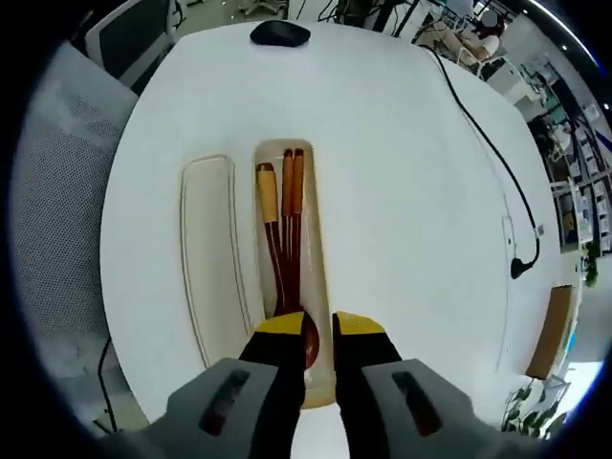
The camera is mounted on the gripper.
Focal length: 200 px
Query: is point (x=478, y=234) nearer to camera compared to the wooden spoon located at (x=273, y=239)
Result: No.
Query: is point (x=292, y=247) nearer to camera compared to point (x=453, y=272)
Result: Yes.
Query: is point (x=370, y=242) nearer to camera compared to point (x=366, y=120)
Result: Yes.
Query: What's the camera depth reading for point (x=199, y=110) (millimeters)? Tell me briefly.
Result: Somewhere near 180 mm.
